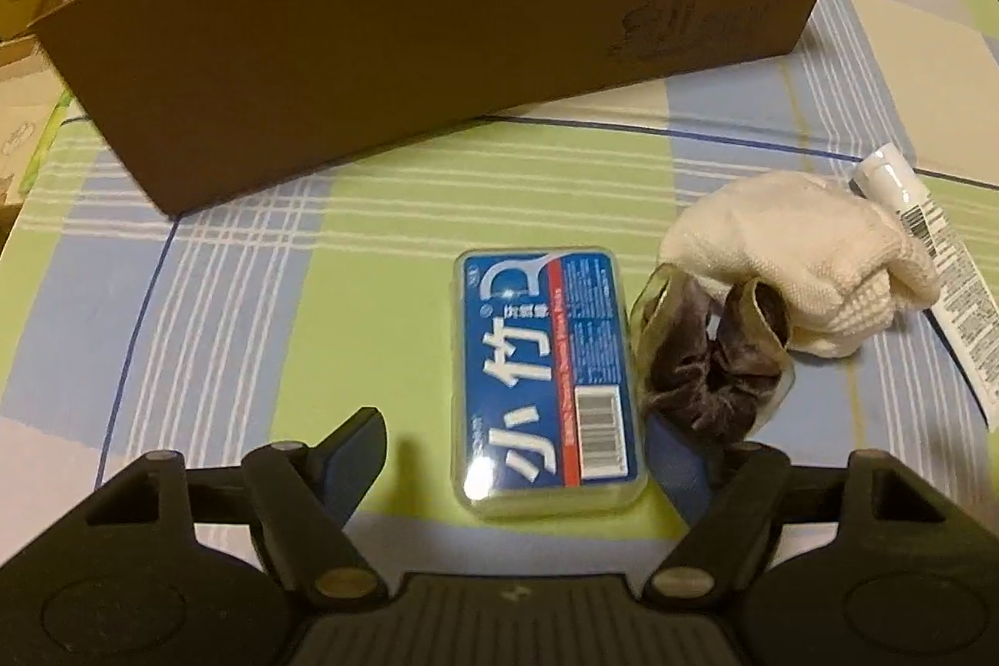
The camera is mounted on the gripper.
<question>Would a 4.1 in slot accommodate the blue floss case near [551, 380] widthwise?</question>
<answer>Yes</answer>
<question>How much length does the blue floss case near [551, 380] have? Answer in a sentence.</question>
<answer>End to end, the blue floss case near [551, 380] spans about 8.2 cm.</answer>
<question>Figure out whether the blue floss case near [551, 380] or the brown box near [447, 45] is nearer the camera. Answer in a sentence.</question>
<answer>Looking at the brown box near [447, 45] and the blue floss case near [551, 380], the camera sits closer to the blue floss case.</answer>
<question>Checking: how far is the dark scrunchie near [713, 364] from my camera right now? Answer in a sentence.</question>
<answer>The z-distance from the camera to the dark scrunchie near [713, 364] is 16.5 cm.</answer>
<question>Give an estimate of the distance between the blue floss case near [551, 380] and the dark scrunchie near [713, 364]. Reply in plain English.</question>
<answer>Straight-line distance, the blue floss case near [551, 380] to the dark scrunchie near [713, 364]: 4.9 cm.</answer>
